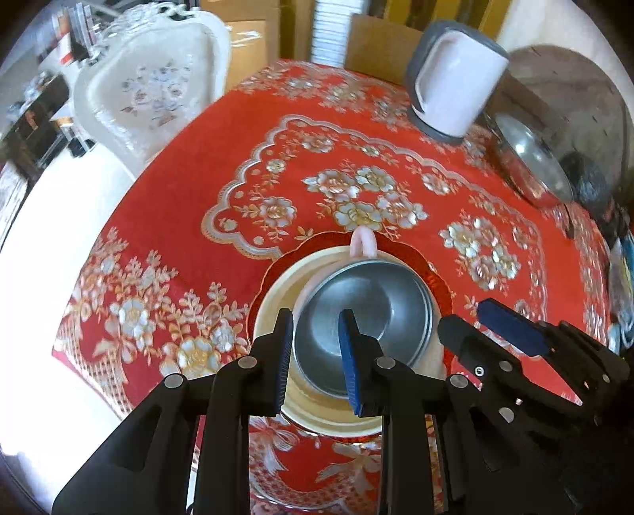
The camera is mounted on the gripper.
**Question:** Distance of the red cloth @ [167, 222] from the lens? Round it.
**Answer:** approx. 28 centimeters

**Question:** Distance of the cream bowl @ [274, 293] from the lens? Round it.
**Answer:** approx. 17 centimeters

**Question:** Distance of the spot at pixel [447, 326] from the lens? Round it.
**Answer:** approx. 11 centimeters

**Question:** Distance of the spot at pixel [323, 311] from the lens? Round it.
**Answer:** approx. 18 centimeters

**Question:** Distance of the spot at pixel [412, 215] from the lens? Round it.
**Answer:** approx. 31 centimeters

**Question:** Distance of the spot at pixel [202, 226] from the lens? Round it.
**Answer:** approx. 28 centimeters

